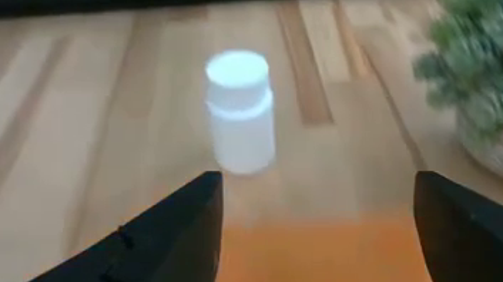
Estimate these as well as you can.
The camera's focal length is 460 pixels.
(1) Side offset from my fingertips to the white cap at pixel (238,67)?
A. 3.7 centimetres to the left
B. 3.7 centimetres to the right
Solution: A
(2) Report the distance the white cap at pixel (238,67) lies ahead of the fingertips along the gripper's heading.
A. 7.6 centimetres
B. 3.5 centimetres
C. 16.5 centimetres
D. 1.6 centimetres
Solution: C
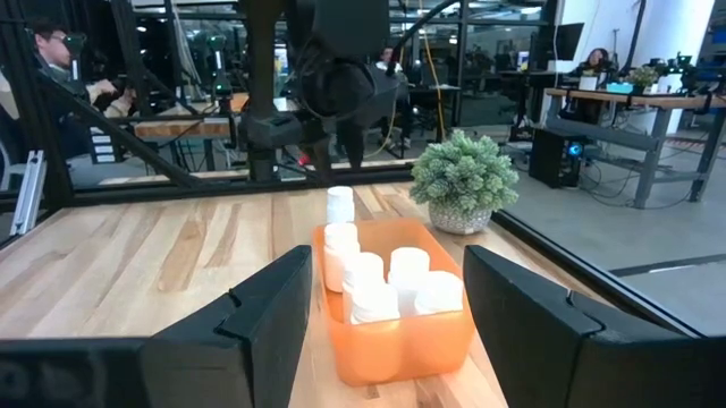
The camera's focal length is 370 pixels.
(3) Side offset from my fingertips to the bottle at pixel (342,232)?
A. 3.1 centimetres to the right
B. 3.1 centimetres to the left
Solution: B
(4) Report the distance the bottle at pixel (342,232) lies ahead of the fingertips along the gripper's heading.
A. 27.1 centimetres
B. 40.8 centimetres
C. 18.0 centimetres
Solution: A
